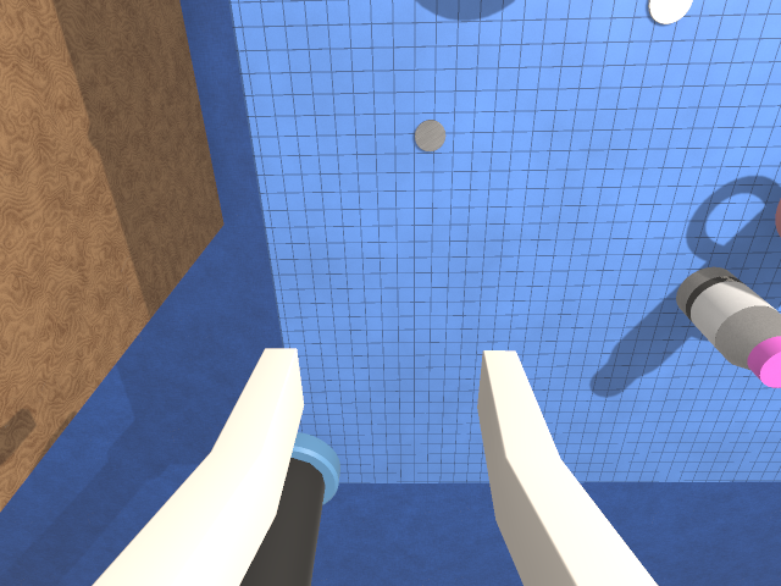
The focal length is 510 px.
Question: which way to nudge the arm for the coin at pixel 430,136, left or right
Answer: right

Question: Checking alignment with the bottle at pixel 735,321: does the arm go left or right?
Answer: right

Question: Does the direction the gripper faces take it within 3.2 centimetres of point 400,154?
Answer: Yes.

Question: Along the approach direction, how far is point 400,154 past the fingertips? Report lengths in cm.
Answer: 25.8

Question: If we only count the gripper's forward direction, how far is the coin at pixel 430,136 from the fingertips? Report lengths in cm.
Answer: 25.6

